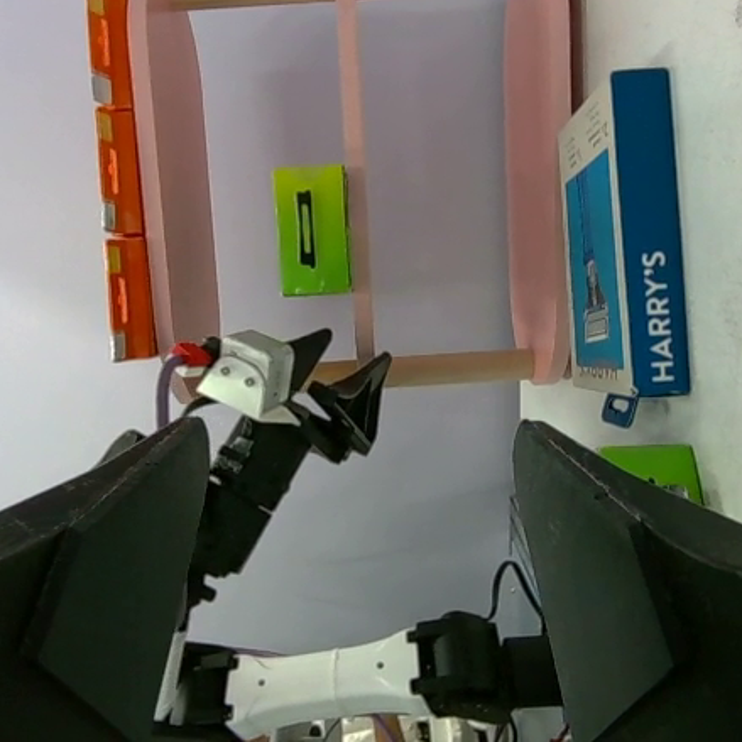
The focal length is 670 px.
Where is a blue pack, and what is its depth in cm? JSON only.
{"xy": [619, 149], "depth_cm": 38.1}
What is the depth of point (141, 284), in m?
0.540
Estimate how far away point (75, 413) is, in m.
0.887
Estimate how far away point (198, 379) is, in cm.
44.5
